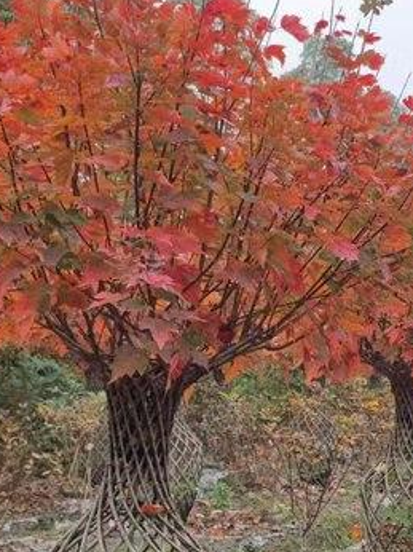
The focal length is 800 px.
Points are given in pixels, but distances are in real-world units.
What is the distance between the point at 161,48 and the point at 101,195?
503 mm

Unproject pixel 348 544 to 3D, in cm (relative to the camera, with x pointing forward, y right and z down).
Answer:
(761, 139, 264)

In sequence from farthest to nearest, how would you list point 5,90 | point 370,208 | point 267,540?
point 267,540, point 370,208, point 5,90

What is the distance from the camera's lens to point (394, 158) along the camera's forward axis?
10.9ft

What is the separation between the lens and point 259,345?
3.24 m

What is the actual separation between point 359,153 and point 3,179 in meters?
1.35

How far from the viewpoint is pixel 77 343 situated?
10.2ft

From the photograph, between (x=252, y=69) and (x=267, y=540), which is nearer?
(x=252, y=69)

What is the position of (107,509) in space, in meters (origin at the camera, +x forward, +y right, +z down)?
(3.10, -0.39, 0.92)

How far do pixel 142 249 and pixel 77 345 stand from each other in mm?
607

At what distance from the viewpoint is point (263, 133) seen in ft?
9.05

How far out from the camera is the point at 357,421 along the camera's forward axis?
10112mm

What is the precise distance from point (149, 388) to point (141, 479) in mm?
363

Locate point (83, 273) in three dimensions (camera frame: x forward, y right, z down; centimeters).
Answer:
(259, -39, 0)

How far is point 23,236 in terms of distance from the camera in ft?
8.60

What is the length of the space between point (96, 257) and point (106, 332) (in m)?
0.69

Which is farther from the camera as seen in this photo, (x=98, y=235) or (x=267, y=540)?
(x=267, y=540)

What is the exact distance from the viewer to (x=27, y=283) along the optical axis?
2691 millimetres

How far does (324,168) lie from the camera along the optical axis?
2.96 meters

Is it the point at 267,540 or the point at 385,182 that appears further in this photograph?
the point at 267,540

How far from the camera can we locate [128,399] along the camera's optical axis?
3.16 m

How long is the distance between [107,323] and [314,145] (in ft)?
3.45

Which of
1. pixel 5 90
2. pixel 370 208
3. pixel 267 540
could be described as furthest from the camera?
pixel 267 540
